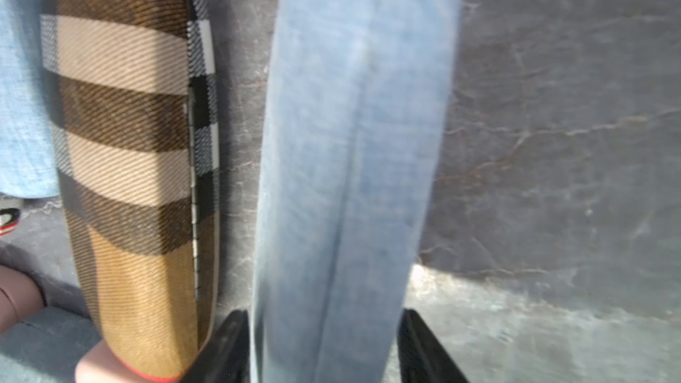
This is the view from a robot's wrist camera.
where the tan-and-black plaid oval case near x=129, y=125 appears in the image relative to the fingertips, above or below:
Above
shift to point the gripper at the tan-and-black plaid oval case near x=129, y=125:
Left 6 cm; up 6 cm
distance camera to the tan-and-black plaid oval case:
9 cm
